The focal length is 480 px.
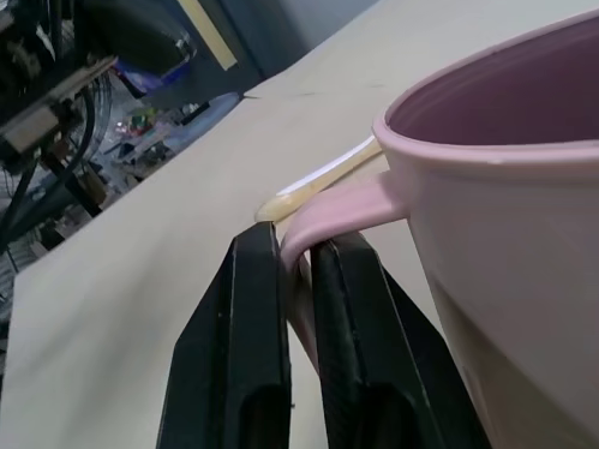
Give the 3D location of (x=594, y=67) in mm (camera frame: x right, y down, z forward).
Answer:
(63, -34, 103)

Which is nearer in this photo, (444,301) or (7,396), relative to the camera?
(444,301)

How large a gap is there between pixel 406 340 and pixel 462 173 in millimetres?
24

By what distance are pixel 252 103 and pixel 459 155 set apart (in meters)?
0.49

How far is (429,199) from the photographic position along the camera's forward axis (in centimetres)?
7.0

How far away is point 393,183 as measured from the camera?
0.08 metres

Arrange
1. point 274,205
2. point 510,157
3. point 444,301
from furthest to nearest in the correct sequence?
point 274,205 > point 444,301 > point 510,157

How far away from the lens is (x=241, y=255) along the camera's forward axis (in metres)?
0.08

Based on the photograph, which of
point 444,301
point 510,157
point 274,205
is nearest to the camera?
point 510,157

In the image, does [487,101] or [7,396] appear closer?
[487,101]

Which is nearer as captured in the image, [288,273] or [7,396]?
[288,273]

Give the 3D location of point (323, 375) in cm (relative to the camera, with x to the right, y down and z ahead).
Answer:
(0.3, 2.2, 7.0)

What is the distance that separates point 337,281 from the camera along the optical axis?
7.3 cm

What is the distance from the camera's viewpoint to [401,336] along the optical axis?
6.7 cm

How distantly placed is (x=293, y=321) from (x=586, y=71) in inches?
3.23

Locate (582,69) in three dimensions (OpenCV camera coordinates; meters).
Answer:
(0.061, -0.034, 0.103)

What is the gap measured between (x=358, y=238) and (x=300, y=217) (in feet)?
0.04

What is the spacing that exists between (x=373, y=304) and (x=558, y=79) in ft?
0.24

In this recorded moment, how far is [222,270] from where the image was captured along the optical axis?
0.252 feet

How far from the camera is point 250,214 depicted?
0.37 meters

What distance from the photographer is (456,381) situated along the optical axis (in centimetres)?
6.5

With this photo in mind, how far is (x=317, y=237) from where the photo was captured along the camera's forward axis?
0.08 meters

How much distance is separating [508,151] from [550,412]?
4.4 centimetres
